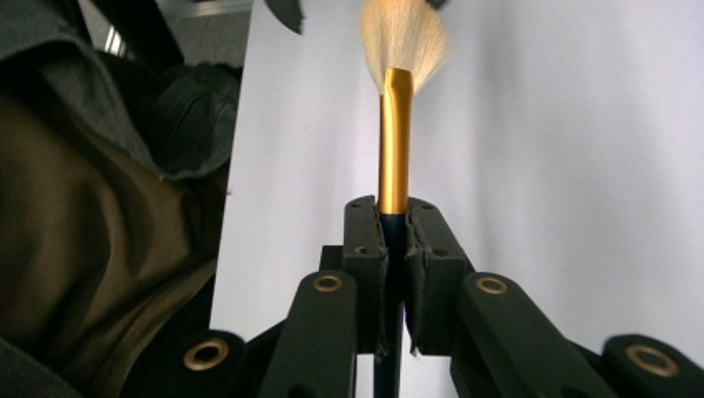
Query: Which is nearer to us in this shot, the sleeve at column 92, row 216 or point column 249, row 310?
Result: Point column 249, row 310
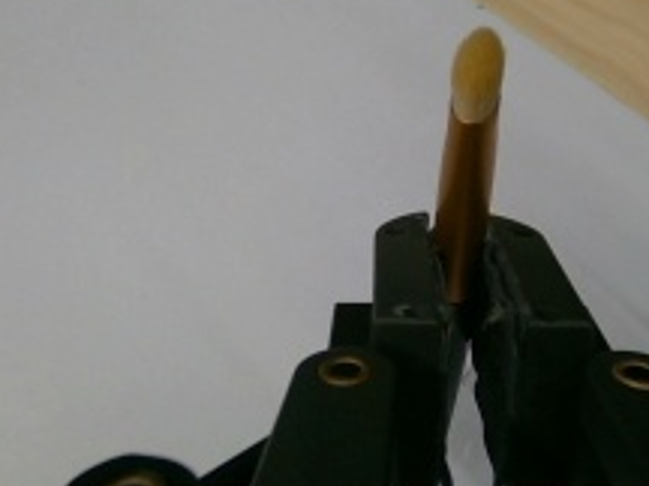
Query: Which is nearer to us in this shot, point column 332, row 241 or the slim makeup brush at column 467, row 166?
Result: The slim makeup brush at column 467, row 166
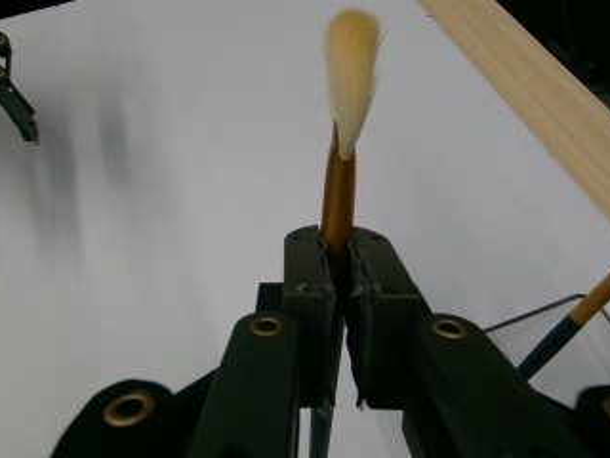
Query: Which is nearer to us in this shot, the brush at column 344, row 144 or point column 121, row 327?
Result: The brush at column 344, row 144
